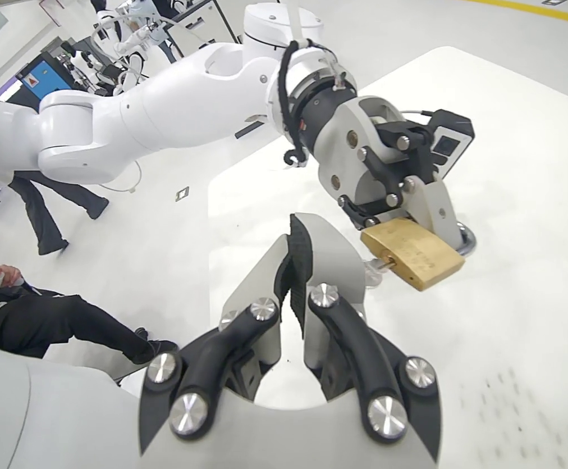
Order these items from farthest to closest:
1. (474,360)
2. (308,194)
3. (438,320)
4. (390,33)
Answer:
(390,33)
(308,194)
(438,320)
(474,360)

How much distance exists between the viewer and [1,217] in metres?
3.859

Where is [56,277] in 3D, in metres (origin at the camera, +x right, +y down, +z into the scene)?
(-2.085, 0.390, 2.317)

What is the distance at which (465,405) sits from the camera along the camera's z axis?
21.7 centimetres

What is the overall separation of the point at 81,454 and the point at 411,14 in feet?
11.154

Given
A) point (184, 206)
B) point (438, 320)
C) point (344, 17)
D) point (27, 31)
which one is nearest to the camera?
point (438, 320)

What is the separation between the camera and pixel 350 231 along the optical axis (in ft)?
1.242

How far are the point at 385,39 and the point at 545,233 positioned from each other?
2706 mm

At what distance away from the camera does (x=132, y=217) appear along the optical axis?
2.310 metres

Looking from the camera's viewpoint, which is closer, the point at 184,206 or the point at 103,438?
the point at 103,438

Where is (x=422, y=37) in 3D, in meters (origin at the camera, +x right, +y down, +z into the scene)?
(1.095, -1.543, 2.018)

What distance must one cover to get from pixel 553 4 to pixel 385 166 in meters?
2.715

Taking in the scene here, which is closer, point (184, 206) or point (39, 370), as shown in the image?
point (39, 370)

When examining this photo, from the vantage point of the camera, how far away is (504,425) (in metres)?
0.198

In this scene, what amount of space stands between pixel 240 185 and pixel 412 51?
7.088 feet

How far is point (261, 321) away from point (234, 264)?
1.226 ft

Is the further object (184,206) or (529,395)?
(184,206)

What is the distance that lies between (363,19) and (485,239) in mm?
3438

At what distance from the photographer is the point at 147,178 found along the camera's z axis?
267.5 centimetres

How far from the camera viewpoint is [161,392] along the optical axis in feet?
0.222

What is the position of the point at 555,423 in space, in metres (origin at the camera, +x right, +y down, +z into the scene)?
(0.204, 0.142, 0.184)

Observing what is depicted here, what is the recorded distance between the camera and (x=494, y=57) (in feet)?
5.023

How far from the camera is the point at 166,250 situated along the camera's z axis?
5.816 ft
